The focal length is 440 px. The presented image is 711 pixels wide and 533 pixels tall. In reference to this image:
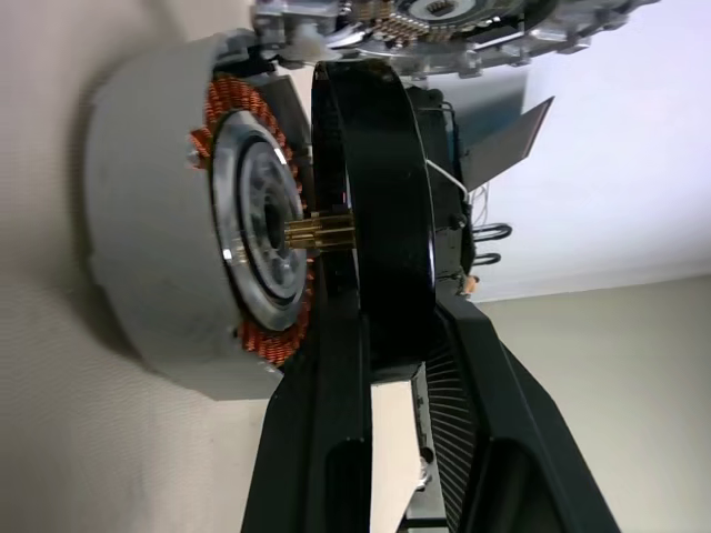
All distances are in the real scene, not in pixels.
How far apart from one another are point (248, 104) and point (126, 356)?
7.0cm

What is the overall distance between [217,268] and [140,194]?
20 mm

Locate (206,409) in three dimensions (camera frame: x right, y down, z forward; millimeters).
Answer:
(-43, 39, 122)

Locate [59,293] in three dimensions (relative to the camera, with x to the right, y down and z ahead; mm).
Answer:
(-56, 4, 80)

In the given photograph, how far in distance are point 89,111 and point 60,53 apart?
0.01 m

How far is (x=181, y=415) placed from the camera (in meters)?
0.11

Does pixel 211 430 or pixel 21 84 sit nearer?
pixel 21 84

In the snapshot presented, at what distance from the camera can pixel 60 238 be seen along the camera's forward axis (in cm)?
8.3

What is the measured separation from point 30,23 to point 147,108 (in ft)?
0.09

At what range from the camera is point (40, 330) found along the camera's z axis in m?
0.07

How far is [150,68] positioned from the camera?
0.09m

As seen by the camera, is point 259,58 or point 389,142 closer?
point 389,142

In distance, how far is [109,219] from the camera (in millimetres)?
83

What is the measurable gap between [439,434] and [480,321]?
2.1 centimetres

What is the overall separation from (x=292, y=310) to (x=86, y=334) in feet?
0.17

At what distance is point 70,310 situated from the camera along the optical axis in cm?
8.2

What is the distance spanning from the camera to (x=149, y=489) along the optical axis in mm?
97

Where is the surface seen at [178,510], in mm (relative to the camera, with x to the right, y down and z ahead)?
(-44, 59, 105)

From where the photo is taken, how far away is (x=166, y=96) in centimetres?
8.6

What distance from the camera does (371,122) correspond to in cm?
8.5
